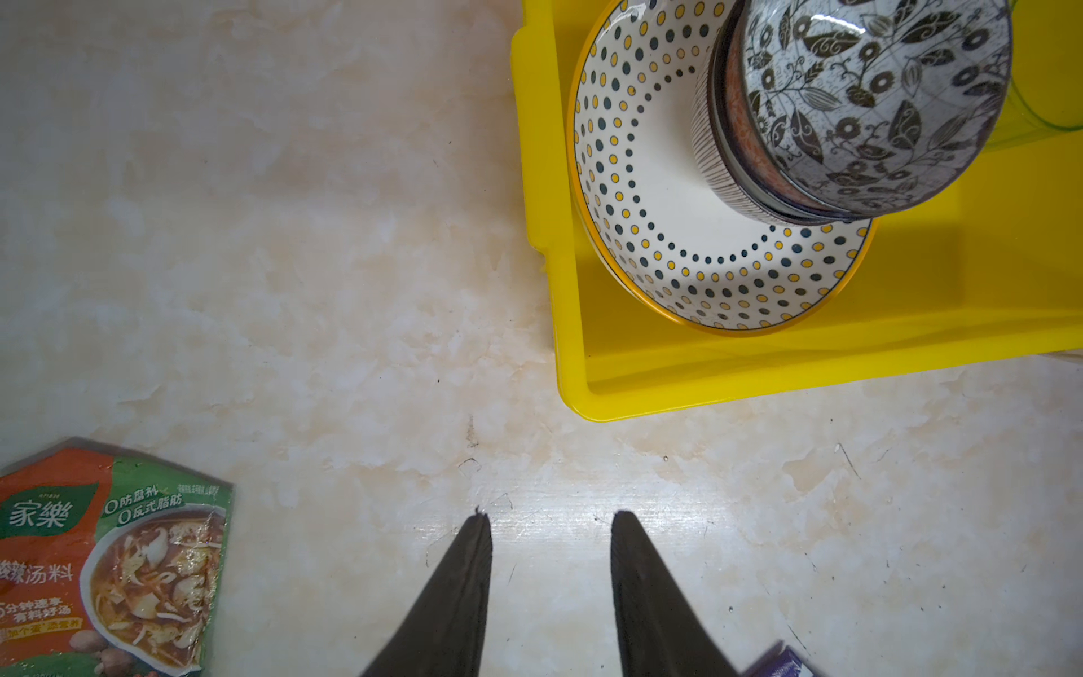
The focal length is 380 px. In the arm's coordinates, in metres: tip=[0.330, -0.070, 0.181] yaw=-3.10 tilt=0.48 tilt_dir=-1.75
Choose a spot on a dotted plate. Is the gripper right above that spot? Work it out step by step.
Dotted plate: at (735, 276)
Going straight down, the gripper lands at: (515, 402)
Offset right in the picture ≈ 0.141 m
Offset up in the picture ≈ 0.079 m
Picture right, in the arm's axes = (cos(yaw), sin(yaw)) = (cos(-3.10), sin(-3.10)) = (-0.999, -0.042)
Picture up, in the arm's axes = (-sin(yaw), cos(yaw)) = (0.042, -0.999)
Move = offset right × picture right + offset up × picture up = 0.141 × (-0.999, -0.042) + 0.079 × (0.042, -0.999) = (-0.138, -0.085) m
Goal = tip + move = (0.330, -0.070) + (-0.138, -0.085) = (0.192, -0.155) m
Length of the move = √((-0.138)² + (-0.085)²) = 0.162 m
Lined up (within 0.02 m)? 0.162 ≥ 0.02, so no
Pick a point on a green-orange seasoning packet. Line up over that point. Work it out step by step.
Green-orange seasoning packet: at (110, 525)
Going straight down, the gripper lands at: (515, 402)
Offset right in the picture ≈ -0.240 m
Offset up in the picture ≈ -0.058 m
Picture right, in the arm's axes = (cos(yaw), sin(yaw)) = (cos(-3.10), sin(-3.10)) = (-0.999, -0.042)
Picture up, in the arm's axes = (-sin(yaw), cos(yaw)) = (0.042, -0.999)
Move = offset right × picture right + offset up × picture up = -0.240 × (-0.999, -0.042) + (-0.058) × (0.042, -0.999) = (0.237, 0.068) m
Goal = tip + move = (0.330, -0.070) + (0.237, 0.068) = (0.567, -0.002) m
Length of the move = √(0.237² + 0.068²) = 0.247 m
Lined up already (within 0.02 m)? 0.247 ≥ 0.02, so no
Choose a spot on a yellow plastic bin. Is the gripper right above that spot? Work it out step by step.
Yellow plastic bin: at (990, 245)
Going straight down, the gripper lands at: (515, 402)
Offset right in the picture ≈ 0.363 m
Offset up in the picture ≈ 0.104 m
Picture right, in the arm's axes = (cos(yaw), sin(yaw)) = (cos(-3.10), sin(-3.10)) = (-0.999, -0.042)
Picture up, in the arm's axes = (-sin(yaw), cos(yaw)) = (0.042, -0.999)
Move = offset right × picture right + offset up × picture up = 0.363 × (-0.999, -0.042) + 0.104 × (0.042, -0.999) = (-0.358, -0.119) m
Goal = tip + move = (0.330, -0.070) + (-0.358, -0.119) = (-0.028, -0.189) m
Length of the move = √((-0.358)² + (-0.119)²) = 0.377 m
Lined up (within 0.02 m)? 0.377 ≥ 0.02, so no
